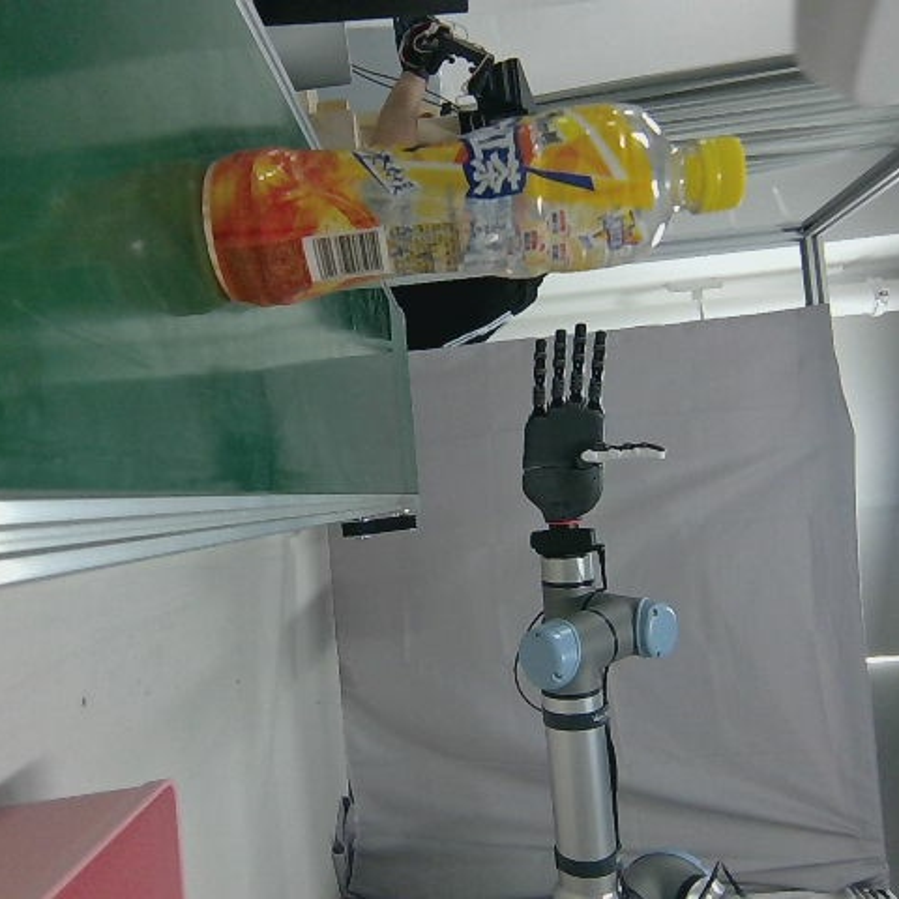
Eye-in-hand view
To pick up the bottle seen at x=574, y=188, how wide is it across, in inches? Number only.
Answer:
2.2
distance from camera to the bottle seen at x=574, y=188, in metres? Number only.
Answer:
0.348
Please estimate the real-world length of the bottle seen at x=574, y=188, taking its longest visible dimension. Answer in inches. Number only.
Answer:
8.9
